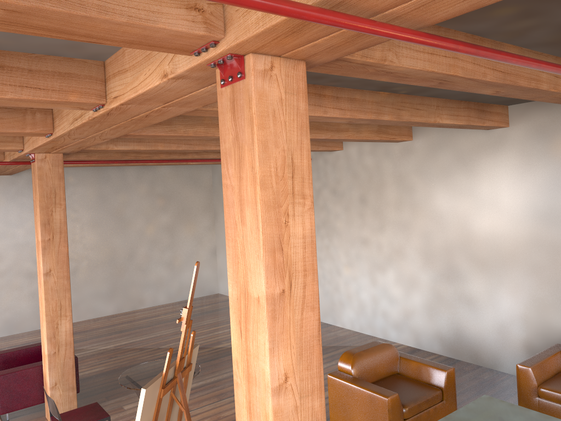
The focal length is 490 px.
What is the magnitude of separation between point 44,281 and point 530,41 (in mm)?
5280

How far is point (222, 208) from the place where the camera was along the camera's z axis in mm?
11774

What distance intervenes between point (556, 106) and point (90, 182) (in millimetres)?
8705

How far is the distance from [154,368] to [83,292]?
640 centimetres

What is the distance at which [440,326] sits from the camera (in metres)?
6.97

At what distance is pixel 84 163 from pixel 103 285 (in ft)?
15.3

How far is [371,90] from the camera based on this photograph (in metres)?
4.54

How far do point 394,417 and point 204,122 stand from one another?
11.2 feet

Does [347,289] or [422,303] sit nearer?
[422,303]

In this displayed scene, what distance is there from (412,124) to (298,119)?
337 centimetres

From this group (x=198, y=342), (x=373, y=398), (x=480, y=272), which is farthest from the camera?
(x=198, y=342)

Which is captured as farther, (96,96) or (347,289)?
(347,289)

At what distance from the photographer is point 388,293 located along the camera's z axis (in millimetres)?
7721

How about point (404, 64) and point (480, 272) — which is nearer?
point (404, 64)

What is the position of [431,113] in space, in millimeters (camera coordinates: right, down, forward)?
(1588, -784, 5088)

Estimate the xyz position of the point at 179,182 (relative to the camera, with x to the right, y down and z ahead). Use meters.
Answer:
(-2.40, -0.13, 11.59)

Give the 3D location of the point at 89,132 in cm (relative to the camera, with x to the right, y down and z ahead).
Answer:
(-160, -46, 406)

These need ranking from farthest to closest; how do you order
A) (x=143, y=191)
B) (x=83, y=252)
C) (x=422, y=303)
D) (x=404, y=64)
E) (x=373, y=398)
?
1. (x=143, y=191)
2. (x=83, y=252)
3. (x=422, y=303)
4. (x=373, y=398)
5. (x=404, y=64)

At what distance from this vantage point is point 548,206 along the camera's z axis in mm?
5712

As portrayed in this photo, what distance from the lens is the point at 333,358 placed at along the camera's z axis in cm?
709

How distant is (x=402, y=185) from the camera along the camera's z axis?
7.41 meters

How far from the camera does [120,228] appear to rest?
10705 mm

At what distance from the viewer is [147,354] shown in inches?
304
